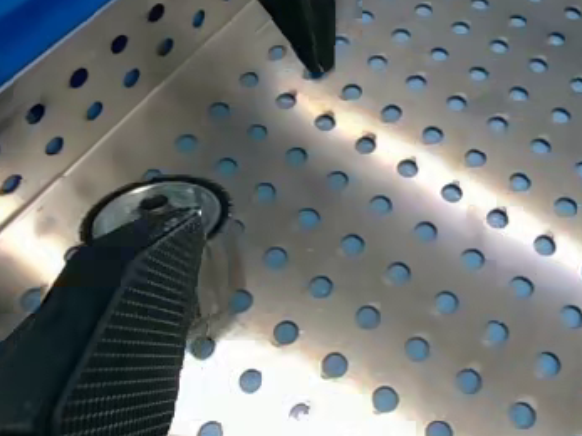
[request] distance from camera to the surface at x=391, y=210? Tell me briefly.
[reply] The surface at x=391, y=210 is at a depth of 0.224 m.
[request] Checking: how far is the surface at x=535, y=326 from my camera right now? Tell me briefly.
[reply] The range from the camera to the surface at x=535, y=326 is 0.203 m.
[request] Could you work out the distance between the surface at x=391, y=210 and the surface at x=453, y=158? Tell me briefly.
[reply] The real-world distance between the surface at x=391, y=210 and the surface at x=453, y=158 is approximately 0.032 m.
[request] Work out how far the surface at x=119, y=240 is from the camera's viewpoint. Tell me briefly.
[reply] The camera sees the surface at x=119, y=240 at a depth of 0.087 m.
[request] Roughly how far is the surface at x=535, y=326 from the surface at x=93, y=212 in the actual scene? Tell me briefly.
[reply] The surface at x=535, y=326 and the surface at x=93, y=212 are 0.145 m apart.
